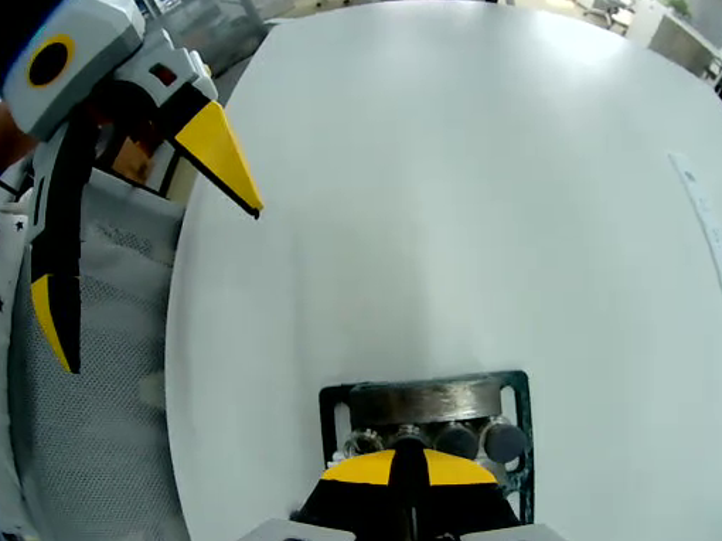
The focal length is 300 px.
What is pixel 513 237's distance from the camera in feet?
0.67

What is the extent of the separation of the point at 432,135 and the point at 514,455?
0.26 meters

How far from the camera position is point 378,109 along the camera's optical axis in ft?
0.92

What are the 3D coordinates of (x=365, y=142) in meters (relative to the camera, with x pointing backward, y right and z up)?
(-0.263, 0.002, 0.120)

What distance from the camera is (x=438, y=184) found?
0.23 metres

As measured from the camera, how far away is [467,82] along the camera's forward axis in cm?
27.9

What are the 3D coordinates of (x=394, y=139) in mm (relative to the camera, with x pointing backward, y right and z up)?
(-259, 27, 122)

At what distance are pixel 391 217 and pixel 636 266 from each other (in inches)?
8.49

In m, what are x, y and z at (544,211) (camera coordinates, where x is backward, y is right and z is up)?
(-0.208, 0.145, 0.052)

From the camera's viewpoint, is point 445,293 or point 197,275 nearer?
point 445,293

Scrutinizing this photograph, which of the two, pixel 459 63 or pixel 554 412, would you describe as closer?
pixel 554 412

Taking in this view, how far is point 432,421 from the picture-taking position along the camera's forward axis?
0.13 metres

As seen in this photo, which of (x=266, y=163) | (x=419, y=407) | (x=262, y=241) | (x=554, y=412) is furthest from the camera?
(x=266, y=163)

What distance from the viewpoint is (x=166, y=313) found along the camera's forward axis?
0.26m

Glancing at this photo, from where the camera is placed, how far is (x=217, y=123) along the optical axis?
9.3 cm

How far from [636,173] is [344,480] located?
14.34 inches

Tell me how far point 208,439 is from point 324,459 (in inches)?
4.07

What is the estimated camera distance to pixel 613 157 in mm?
216

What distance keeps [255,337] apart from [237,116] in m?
0.28

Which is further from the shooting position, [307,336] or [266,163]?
[266,163]

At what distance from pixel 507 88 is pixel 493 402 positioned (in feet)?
1.07

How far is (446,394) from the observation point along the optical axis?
0.13 meters

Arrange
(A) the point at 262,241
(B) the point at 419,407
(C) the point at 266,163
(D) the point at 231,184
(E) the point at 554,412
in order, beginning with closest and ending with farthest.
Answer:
(D) the point at 231,184 < (B) the point at 419,407 < (E) the point at 554,412 < (A) the point at 262,241 < (C) the point at 266,163
